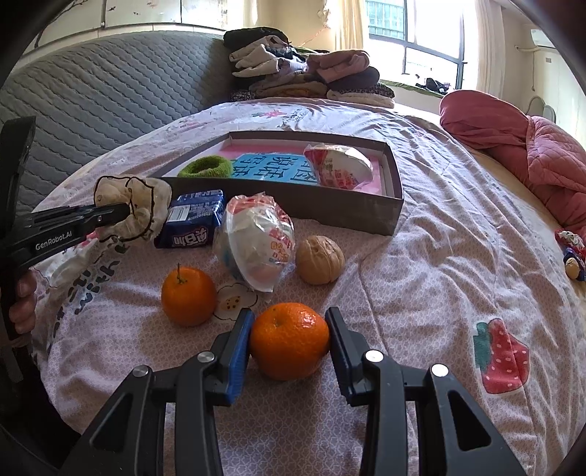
Query: Find the depth of the tan walnut near 319,261.
a. 0.14 m
b. 0.21 m
Result: a
Query: Find the depth of the loose orange mandarin near 189,296.
a. 0.12 m
b. 0.21 m
Result: a
Query: Find the depth of the surface at 353,248.
a. 0.35 m
b. 0.18 m
Result: b
Query: Find the depth of the pink printed bedspread near 421,256.
a. 0.17 m
b. 0.32 m
Result: a
Query: Find the depth of the surface at 330,105.
a. 0.73 m
b. 0.29 m
c. 0.46 m
Result: a
Query: Find the depth of the surface at 288,301.
a. 0.07 m
b. 0.10 m
c. 0.14 m
Result: c
